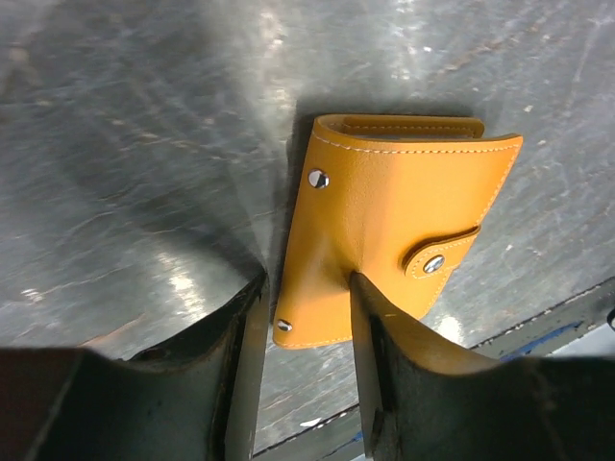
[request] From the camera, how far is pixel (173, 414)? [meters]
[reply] Approximately 0.050m.
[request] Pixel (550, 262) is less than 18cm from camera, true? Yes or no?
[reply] No.
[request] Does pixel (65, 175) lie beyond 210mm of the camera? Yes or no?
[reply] No.
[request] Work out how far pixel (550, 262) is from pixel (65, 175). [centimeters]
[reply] Approximately 28.6cm.
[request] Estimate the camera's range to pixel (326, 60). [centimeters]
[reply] Approximately 10.3cm.
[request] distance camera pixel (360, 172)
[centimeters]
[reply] Approximately 11.2cm.
